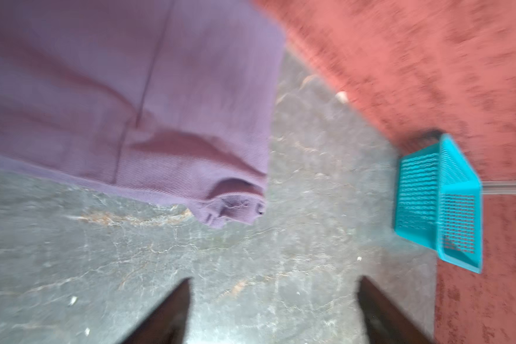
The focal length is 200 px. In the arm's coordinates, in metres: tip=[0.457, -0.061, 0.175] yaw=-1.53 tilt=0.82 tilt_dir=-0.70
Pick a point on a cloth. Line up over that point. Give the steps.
Cloth: at (134, 87)
Where the gripper would land: (191, 235)
Offset right in the image ≈ -0.061 m
Offset up in the image ≈ 0.137 m
Image right, in the arm's axes = (cos(yaw), sin(yaw)) = (cos(-1.53), sin(-1.53)) = (0.041, -0.999)
Image up, in the arm's axes = (-sin(yaw), cos(yaw)) = (0.999, 0.041)
Move = offset right × image right + offset up × image up = -0.061 × (0.041, -0.999) + 0.137 × (0.999, 0.041) = (0.134, 0.067) m
Target = tip + move = (0.457, -0.061) + (0.134, 0.067) = (0.591, 0.006) m
Length of the move = √(0.134² + 0.067²) = 0.150 m
Already lined up (within 0.02 m)? 0.150 ≥ 0.02, so no
